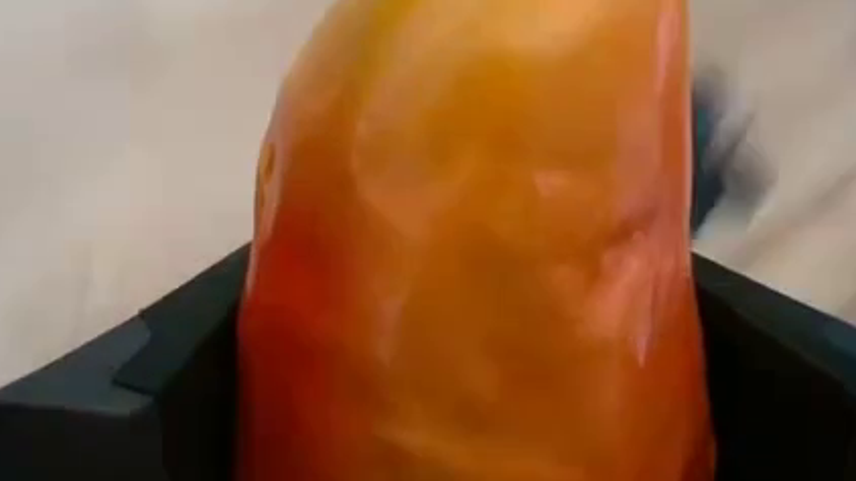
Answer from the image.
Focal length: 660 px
> As viewed from the wrist camera, by how much is the red-orange pepper at (481,210) above or below the gripper's line, in cm? Reply in plain English.
The gripper's vertical error to the red-orange pepper at (481,210), expressed in its own frame, is 2.8 centimeters up.
